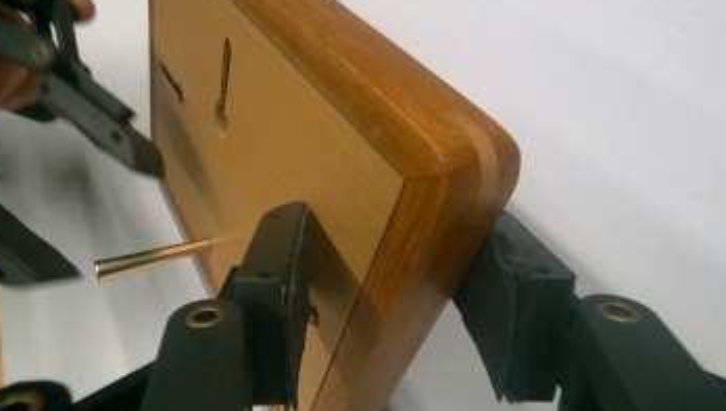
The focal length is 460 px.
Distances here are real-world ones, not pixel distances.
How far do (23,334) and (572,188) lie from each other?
249 millimetres

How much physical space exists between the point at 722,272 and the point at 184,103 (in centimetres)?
20.2

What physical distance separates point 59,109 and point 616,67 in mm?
230

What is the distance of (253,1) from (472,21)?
0.182m

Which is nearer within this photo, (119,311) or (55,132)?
(119,311)

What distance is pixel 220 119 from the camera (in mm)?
144

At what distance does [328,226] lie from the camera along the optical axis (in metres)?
0.090

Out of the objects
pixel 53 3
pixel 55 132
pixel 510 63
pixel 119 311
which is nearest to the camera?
pixel 53 3

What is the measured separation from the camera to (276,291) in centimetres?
6.9

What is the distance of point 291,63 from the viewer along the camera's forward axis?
3.56 inches

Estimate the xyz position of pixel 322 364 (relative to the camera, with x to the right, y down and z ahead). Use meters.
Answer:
(-0.009, 0.035, 0.101)

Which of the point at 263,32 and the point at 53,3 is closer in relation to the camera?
the point at 263,32

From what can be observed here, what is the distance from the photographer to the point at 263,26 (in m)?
0.097

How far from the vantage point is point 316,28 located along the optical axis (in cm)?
9.0

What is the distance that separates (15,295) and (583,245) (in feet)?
0.847

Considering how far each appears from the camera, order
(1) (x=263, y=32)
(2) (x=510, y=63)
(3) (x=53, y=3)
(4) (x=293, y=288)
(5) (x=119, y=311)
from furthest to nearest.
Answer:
(2) (x=510, y=63) → (5) (x=119, y=311) → (3) (x=53, y=3) → (1) (x=263, y=32) → (4) (x=293, y=288)

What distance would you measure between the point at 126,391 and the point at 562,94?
21.1cm

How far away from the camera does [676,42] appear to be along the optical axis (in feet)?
0.707

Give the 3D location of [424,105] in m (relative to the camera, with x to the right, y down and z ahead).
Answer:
(0.010, -0.017, 0.076)

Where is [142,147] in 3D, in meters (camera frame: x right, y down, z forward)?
(-0.073, -0.019, 0.147)

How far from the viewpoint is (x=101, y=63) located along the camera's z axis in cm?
30.5

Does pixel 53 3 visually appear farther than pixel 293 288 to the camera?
Yes

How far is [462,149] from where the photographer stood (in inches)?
2.77
